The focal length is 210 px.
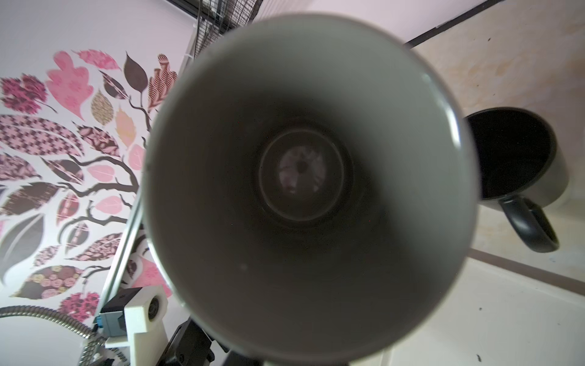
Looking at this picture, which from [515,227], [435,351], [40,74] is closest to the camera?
[515,227]

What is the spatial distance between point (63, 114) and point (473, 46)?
34.71 inches

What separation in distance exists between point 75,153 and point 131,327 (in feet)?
1.789

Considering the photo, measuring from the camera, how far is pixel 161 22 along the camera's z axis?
22.70 inches

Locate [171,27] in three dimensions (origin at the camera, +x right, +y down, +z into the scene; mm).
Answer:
(-322, -392, 587)

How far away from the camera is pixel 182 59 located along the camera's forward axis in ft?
1.978

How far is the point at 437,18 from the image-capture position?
41.6 cm

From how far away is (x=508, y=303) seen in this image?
8.62 inches

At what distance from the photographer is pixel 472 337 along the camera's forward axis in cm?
23.5

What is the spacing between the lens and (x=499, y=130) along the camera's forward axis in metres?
0.212

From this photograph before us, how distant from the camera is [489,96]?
0.294 meters

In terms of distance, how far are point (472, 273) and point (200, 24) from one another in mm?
763

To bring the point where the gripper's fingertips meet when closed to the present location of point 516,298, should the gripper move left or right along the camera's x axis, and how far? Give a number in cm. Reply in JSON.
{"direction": "right", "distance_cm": 24.6}

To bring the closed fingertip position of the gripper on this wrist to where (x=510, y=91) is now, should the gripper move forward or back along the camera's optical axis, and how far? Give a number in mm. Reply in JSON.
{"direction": "forward", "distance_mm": 180}

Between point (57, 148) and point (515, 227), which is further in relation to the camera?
point (57, 148)

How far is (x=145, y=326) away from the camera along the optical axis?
7.74 inches

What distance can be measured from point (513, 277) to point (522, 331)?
47 millimetres

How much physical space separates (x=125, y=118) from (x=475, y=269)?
77.9cm

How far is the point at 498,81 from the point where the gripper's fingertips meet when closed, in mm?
403

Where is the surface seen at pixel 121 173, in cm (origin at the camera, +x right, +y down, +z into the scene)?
(-44.7, -0.2, 56.5)

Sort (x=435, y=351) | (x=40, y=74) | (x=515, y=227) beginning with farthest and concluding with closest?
1. (x=40, y=74)
2. (x=435, y=351)
3. (x=515, y=227)

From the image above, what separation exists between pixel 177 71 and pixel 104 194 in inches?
14.91

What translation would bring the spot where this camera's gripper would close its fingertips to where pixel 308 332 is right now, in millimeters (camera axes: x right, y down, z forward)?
(8, -9, -38)

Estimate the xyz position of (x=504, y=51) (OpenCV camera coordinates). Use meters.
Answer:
(0.319, -0.165, 0.295)

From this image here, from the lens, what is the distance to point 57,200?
20.28 inches

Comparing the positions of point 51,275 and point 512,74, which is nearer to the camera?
point 512,74
